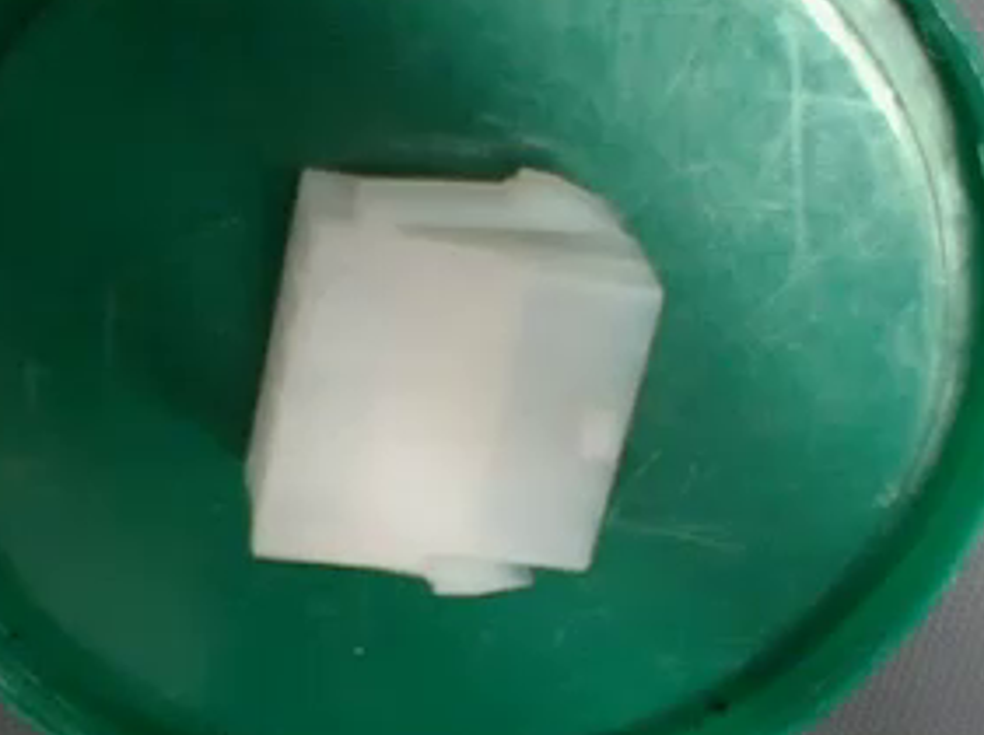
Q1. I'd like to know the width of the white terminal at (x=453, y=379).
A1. 1.0 inches

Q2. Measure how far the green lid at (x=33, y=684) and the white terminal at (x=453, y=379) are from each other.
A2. 1.7 inches

